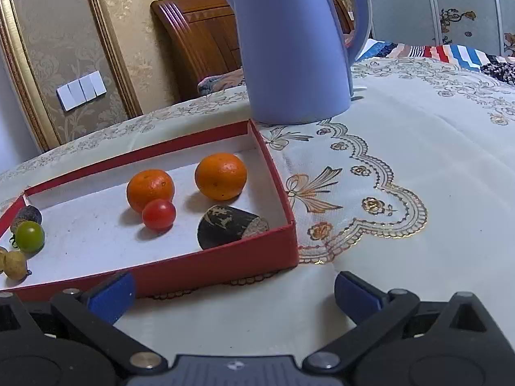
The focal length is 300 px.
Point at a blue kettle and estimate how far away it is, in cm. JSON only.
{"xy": [296, 60], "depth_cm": 34.6}
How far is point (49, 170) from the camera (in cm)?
49.8
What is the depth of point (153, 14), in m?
1.097
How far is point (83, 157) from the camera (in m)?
0.494
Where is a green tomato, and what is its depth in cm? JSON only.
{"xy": [29, 234], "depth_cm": 25.9}
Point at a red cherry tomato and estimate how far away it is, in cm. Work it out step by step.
Pixel: (158, 214)
Edges: (158, 199), (158, 230)
Size in the image = 230 - 199 = 31 px
Real size ≈ 2.5 cm
Depth = focal length * real size / size in the image = 300 * 2.5 / 31 = 24.2 cm
